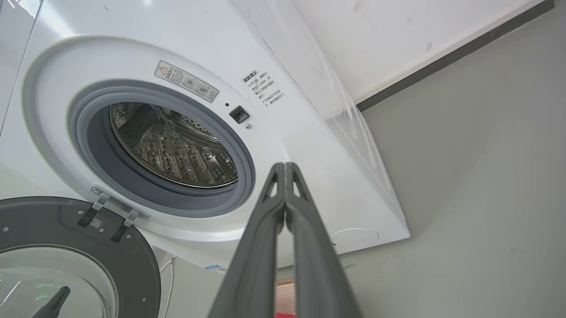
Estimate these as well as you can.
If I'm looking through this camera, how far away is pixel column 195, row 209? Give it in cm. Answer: 51.9 centimetres.
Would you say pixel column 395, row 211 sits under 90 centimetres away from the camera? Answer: Yes.
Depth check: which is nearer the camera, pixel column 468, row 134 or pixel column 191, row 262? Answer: Pixel column 468, row 134.
